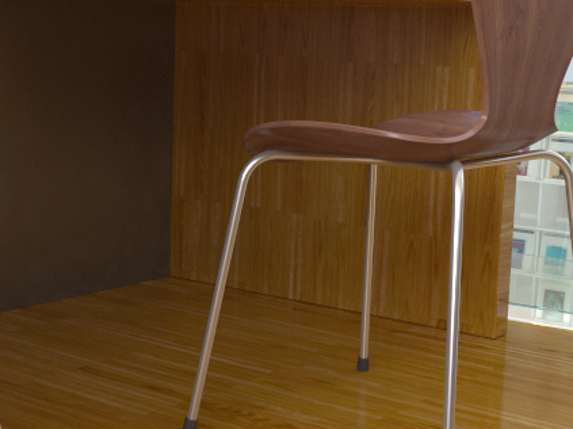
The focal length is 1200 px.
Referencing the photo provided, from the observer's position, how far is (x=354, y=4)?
2.14 meters

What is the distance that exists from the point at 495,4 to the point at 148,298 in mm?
1144

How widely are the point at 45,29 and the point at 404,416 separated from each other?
3.18ft

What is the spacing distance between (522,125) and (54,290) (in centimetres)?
108

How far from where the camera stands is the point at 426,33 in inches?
81.1

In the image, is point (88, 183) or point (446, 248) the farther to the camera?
point (88, 183)

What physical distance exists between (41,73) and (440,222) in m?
0.75

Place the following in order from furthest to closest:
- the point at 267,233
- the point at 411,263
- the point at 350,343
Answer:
the point at 267,233, the point at 411,263, the point at 350,343

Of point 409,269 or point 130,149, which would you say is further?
point 130,149

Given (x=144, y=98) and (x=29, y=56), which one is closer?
(x=29, y=56)

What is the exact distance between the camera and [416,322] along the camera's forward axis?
2.13 m

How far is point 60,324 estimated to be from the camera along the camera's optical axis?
2.03 meters

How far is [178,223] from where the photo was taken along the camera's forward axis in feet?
7.98

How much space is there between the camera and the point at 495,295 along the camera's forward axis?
6.67 ft

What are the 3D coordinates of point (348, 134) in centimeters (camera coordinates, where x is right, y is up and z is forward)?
(7, 9, 134)

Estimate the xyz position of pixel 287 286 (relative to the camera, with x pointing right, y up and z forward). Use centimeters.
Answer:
(0, -14, 228)

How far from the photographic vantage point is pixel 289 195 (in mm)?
2262

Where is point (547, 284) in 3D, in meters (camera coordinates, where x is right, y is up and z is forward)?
(0.46, -0.12, 2.12)

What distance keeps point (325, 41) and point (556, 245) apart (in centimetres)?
54

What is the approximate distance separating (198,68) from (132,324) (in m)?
0.58

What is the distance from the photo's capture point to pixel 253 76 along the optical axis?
89.9 inches

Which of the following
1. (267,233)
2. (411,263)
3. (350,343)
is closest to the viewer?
(350,343)

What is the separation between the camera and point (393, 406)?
5.42ft
